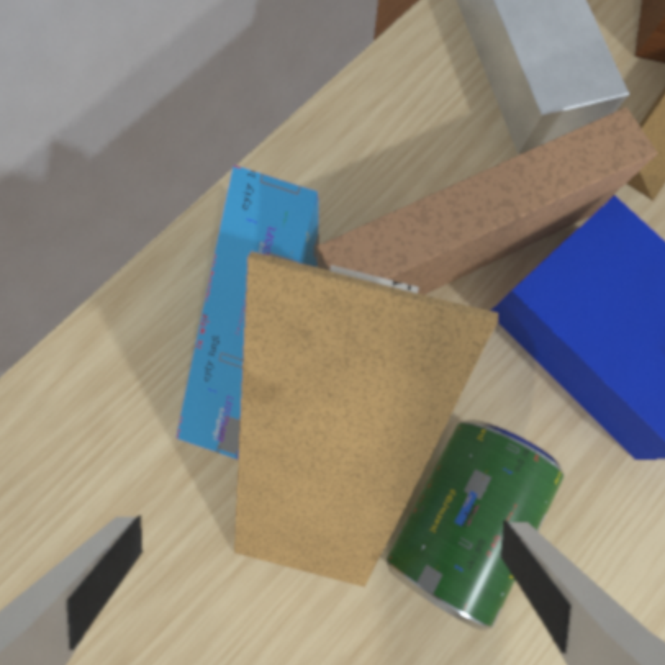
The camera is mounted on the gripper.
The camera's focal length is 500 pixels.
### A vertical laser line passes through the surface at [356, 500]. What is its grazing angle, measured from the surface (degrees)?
35

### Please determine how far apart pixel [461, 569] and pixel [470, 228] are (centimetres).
20.4

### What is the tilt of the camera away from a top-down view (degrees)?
15

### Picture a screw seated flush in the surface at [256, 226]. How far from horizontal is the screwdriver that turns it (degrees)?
59

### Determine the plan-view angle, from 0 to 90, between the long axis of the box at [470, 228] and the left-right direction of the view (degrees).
26

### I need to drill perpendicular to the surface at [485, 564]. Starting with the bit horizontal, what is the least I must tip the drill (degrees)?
80

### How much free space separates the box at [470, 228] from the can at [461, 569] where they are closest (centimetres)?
9.8

